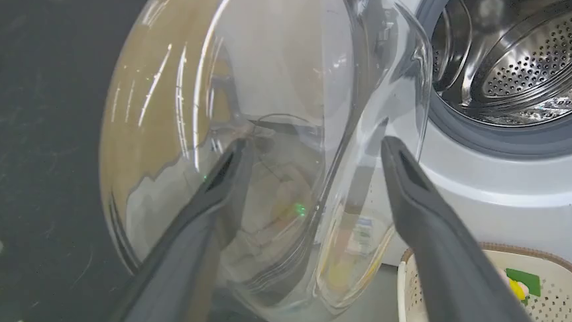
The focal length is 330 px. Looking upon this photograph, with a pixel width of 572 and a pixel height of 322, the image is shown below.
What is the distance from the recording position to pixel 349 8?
0.648ft

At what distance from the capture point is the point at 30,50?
135mm

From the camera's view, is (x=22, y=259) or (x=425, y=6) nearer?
(x=22, y=259)

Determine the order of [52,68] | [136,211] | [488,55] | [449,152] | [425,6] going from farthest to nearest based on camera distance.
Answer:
[488,55] → [449,152] → [425,6] → [136,211] → [52,68]

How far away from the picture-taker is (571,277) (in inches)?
18.84

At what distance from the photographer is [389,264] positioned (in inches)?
27.01

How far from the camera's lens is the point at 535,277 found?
1.620 ft

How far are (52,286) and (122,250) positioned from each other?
0.034 metres

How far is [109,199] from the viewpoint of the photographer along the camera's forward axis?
177mm

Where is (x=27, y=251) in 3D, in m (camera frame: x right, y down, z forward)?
(-0.115, 0.040, 0.157)

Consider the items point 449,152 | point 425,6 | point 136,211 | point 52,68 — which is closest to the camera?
point 52,68

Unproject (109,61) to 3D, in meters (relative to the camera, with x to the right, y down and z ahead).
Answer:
(-0.084, -0.048, 0.159)

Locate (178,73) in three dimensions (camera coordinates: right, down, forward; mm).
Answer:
(-54, -44, 166)

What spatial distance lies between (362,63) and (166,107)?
0.396 ft

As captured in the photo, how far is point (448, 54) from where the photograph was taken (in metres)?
0.756

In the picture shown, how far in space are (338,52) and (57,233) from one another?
17.5 centimetres

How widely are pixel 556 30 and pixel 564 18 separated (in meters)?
0.028

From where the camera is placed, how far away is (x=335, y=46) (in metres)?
0.195

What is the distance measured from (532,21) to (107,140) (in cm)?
86.4

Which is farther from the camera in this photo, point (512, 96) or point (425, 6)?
point (512, 96)

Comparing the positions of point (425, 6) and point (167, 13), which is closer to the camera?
point (167, 13)

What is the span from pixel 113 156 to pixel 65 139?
0.022 meters

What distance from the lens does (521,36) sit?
0.670 metres
